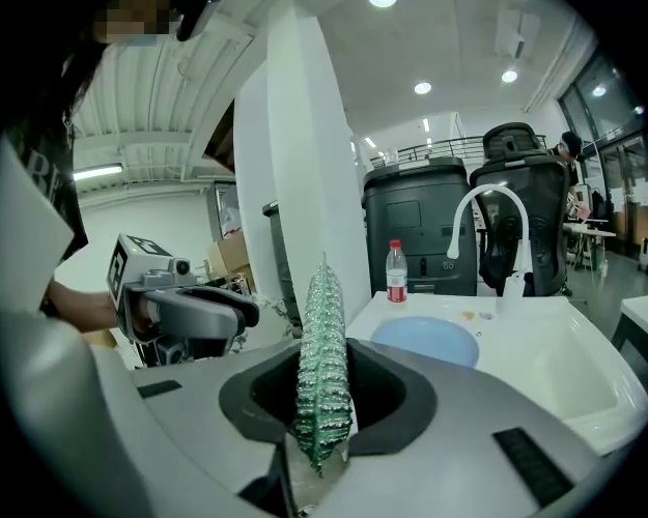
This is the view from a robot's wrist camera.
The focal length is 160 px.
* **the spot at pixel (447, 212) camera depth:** 0.584m.
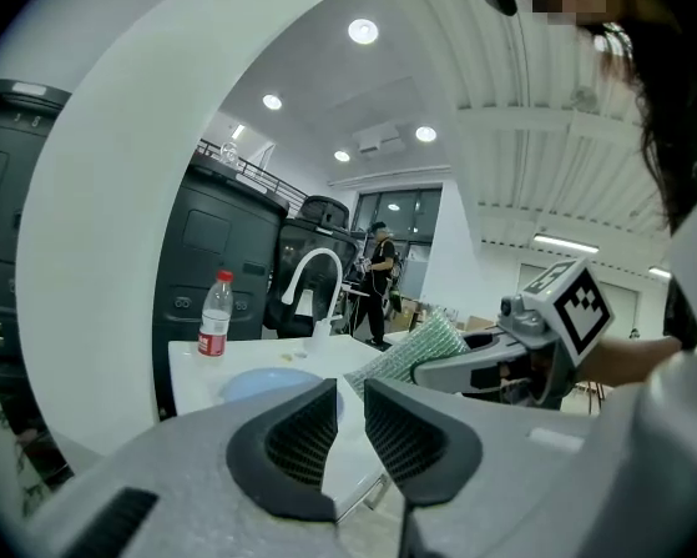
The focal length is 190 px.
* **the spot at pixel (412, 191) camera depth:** 6.609m.
